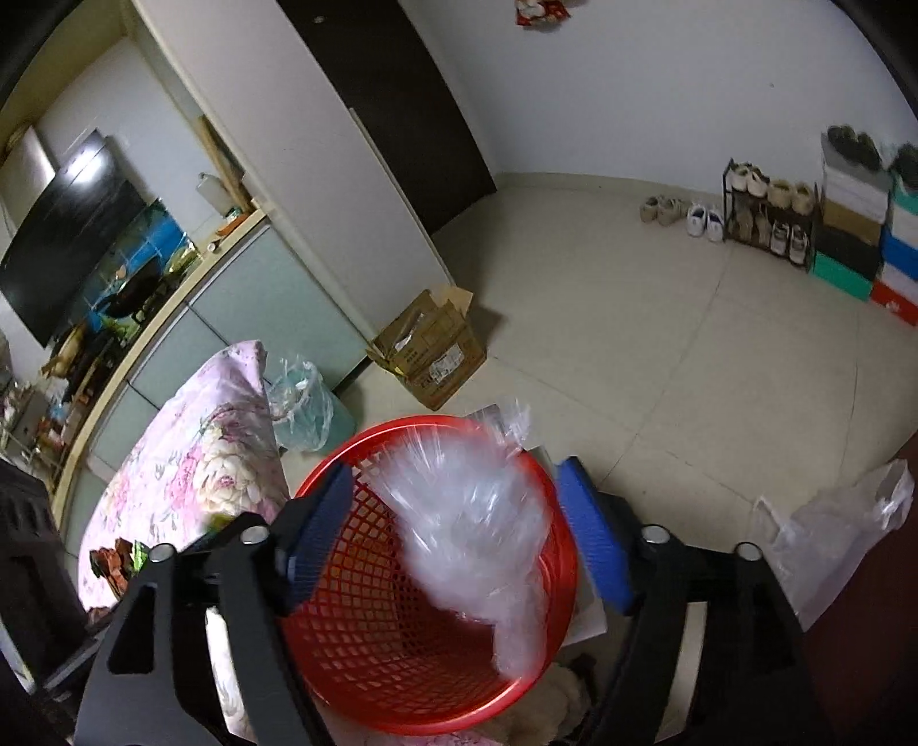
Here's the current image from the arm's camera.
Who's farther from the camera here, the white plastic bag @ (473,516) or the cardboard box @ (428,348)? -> the cardboard box
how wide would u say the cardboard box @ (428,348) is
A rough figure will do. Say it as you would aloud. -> two hundred ninety-four millimetres
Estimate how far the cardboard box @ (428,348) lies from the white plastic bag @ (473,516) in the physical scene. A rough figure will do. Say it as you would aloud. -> eight hundred eighty-seven millimetres
